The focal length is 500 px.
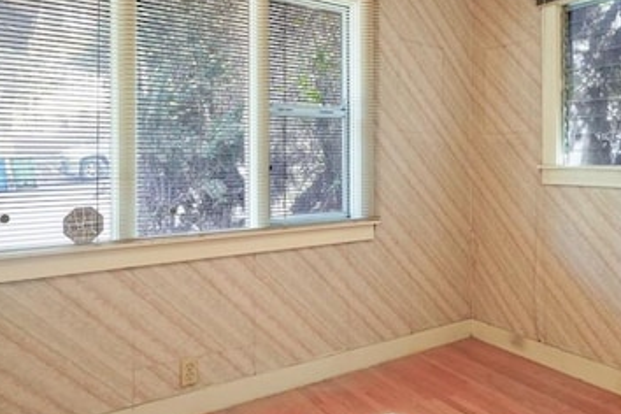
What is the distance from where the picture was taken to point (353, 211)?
2926 mm

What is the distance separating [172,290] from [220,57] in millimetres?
1122

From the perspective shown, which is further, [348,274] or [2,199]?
[348,274]

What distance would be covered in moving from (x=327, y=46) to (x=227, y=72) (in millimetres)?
630

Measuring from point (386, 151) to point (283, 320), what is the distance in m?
1.12

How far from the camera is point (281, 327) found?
8.89 feet

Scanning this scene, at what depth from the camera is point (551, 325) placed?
2859 millimetres

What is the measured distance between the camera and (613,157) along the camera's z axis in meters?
2.50

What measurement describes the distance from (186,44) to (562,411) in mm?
2506

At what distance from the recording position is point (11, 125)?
2072 mm

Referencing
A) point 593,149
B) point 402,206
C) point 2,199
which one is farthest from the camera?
point 402,206

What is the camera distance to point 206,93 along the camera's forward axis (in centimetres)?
242

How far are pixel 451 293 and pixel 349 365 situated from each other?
0.87 metres

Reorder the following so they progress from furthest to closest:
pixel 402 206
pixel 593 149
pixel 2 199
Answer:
pixel 402 206, pixel 593 149, pixel 2 199

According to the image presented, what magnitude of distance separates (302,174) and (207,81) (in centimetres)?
72

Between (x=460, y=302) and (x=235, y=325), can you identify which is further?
(x=460, y=302)

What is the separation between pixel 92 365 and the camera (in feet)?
7.54

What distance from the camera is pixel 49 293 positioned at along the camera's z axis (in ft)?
7.21

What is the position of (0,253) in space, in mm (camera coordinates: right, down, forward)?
(-1165, 158, 2092)

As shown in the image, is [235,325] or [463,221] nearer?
[235,325]

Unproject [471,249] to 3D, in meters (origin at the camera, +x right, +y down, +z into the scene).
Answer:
(1.11, 0.29, 3.35)

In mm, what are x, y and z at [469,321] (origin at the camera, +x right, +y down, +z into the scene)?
(1095, 767, 3393)

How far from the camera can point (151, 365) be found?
2.42 metres
